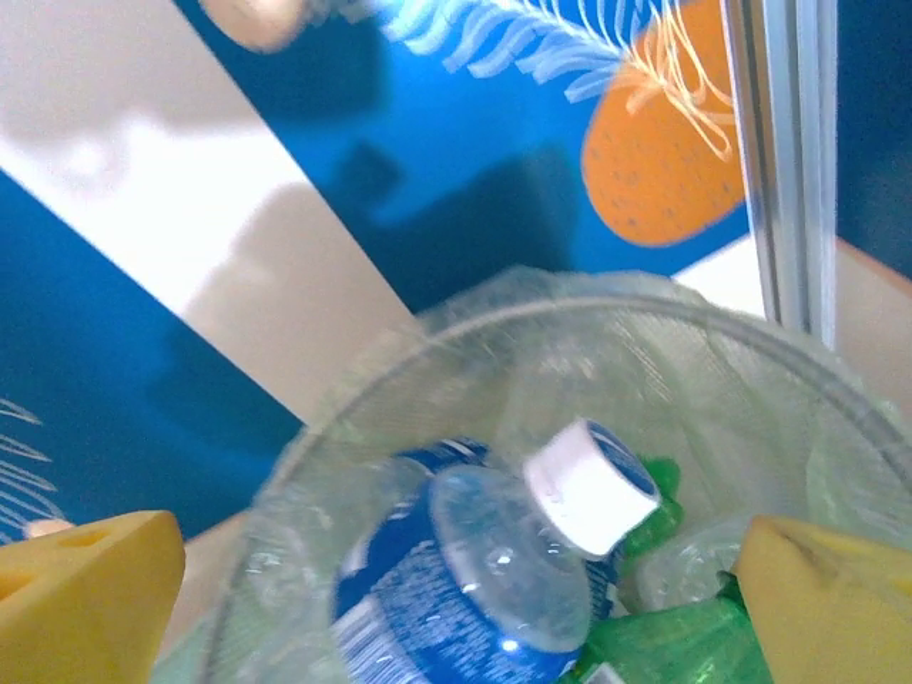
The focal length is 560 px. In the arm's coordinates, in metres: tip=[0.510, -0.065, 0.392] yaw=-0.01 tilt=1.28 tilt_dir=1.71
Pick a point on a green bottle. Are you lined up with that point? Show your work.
Green bottle: pixel (701, 641)
Going straight down, the gripper lands at: (611, 680)
Offset right in the image ≈ 0.027 m
Offset up in the image ≈ 0.006 m
Image right, in the arm's axes = (cos(yaw), sin(yaw)) = (cos(-0.01), sin(-0.01)) = (1.000, -0.010)
Image up, in the arm's axes = (-sin(yaw), cos(yaw)) = (0.010, 1.000)
Move = offset right · image right + offset up · image up = 0.027 · (1.000, -0.010) + 0.006 · (0.010, 1.000) = (0.027, 0.006) m
Goal = tip + move = (0.510, -0.065) + (0.027, 0.006) = (0.537, -0.059) m
Distance to move = √(0.027² + 0.006²) = 0.028 m
Lined up (within 0.02 m)? 0.028 ≥ 0.02, so no
